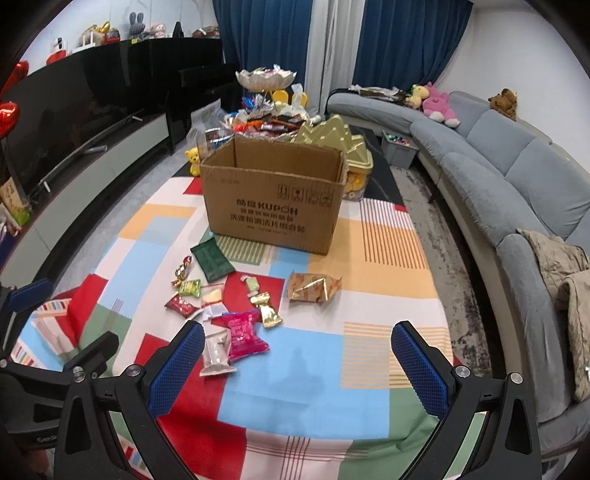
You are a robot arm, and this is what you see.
What's the span of the gold wrapper at (304,287) along its longest direction?
Answer: My estimate is 77 mm.
Depth of the cardboard box at (267,192) from the viewer?
Answer: 334 mm, roughly.
What's the actual width across the gold wrapper at (304,287)?
Answer: About 43 mm, judging by the image.
